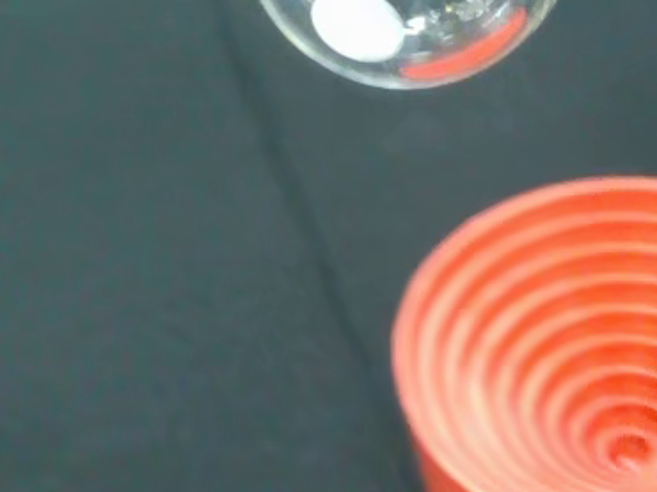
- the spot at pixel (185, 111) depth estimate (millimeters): 387
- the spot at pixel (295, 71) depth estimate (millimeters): 389
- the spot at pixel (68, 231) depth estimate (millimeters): 359
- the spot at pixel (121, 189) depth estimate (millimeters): 368
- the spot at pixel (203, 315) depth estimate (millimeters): 329
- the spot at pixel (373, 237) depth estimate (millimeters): 336
